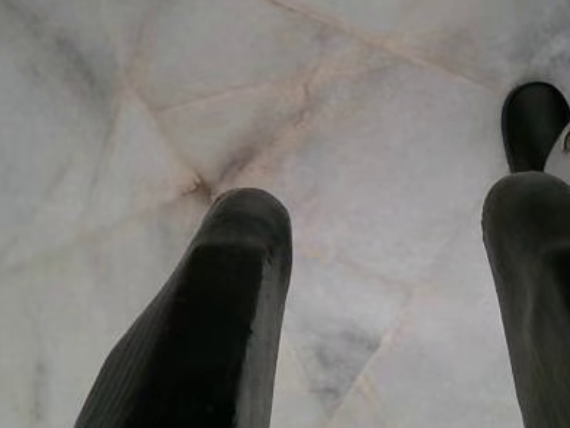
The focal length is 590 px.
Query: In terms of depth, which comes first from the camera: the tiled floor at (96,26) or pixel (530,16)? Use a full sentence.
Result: Comparing the tiled floor at (96,26) with pixel (530,16), the nearer to the camera is pixel (530,16).
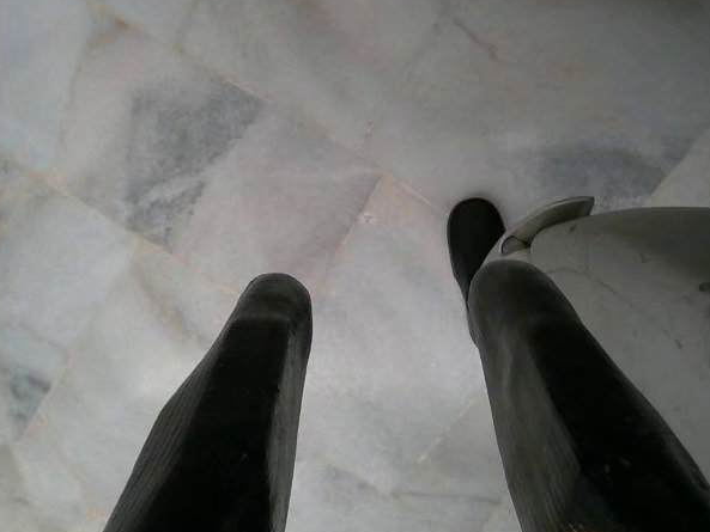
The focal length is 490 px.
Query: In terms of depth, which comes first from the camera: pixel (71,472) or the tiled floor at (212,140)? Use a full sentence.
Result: Comparing pixel (71,472) with the tiled floor at (212,140), the nearer to the camera is the tiled floor at (212,140).
